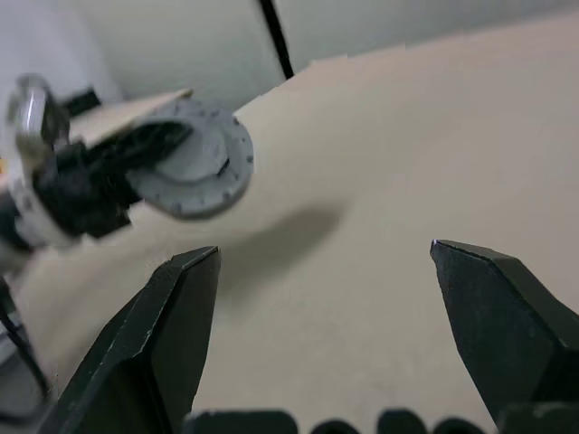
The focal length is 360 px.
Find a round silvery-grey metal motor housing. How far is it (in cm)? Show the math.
Location: (200, 181)
Endpoints: (183, 218), (200, 102)
Size in pixels = √((200 - 183)² + (218 - 102)²) = 117 px
True size ≈ 8.1 cm
Distance = focal length · true size / size in pixels = 360 · 8.1 / 117 = 24.9 cm
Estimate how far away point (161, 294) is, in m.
0.07
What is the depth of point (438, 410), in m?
0.15
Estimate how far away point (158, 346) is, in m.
0.06
